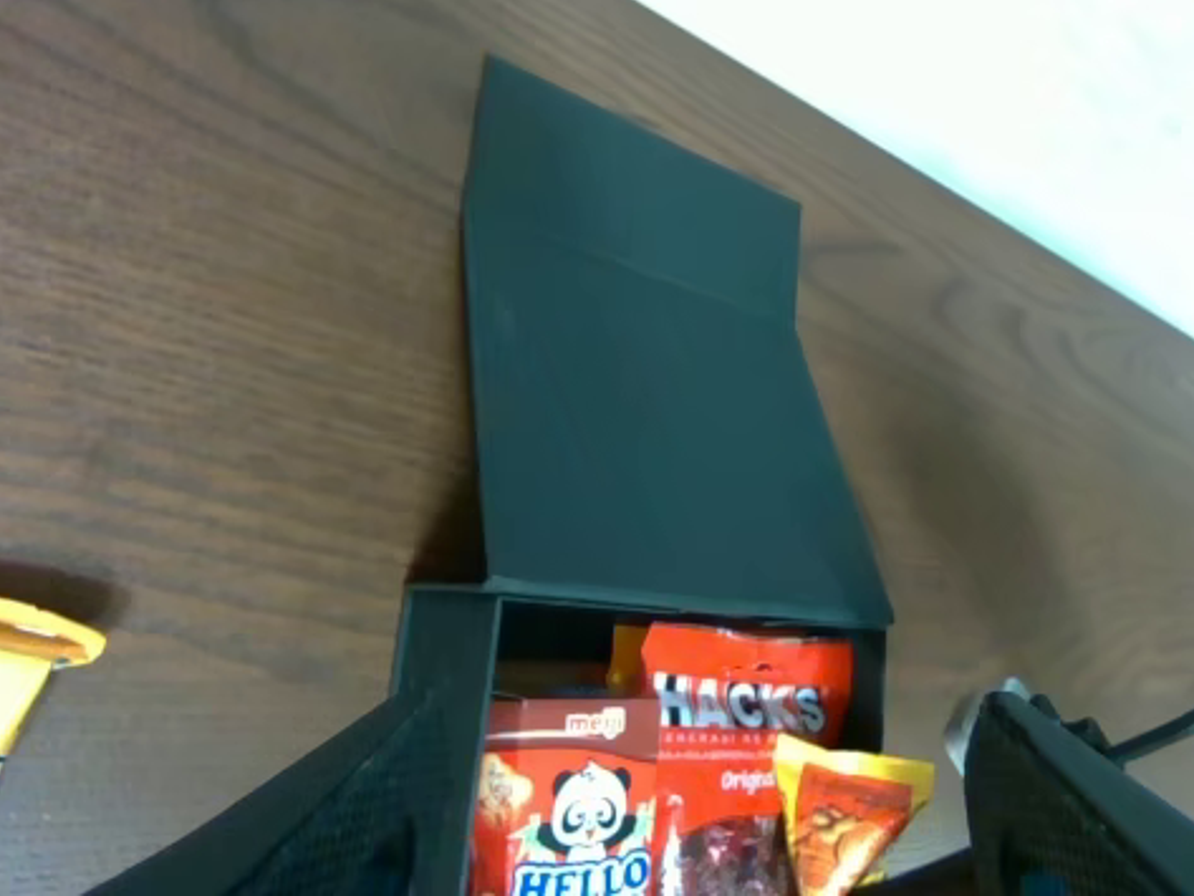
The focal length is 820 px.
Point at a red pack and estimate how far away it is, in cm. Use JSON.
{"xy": [564, 816], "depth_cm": 27.0}
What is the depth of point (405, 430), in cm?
33.3
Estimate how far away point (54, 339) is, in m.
0.266
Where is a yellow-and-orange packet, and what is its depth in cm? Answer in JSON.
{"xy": [857, 793], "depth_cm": 33.0}
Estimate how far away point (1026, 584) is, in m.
0.597
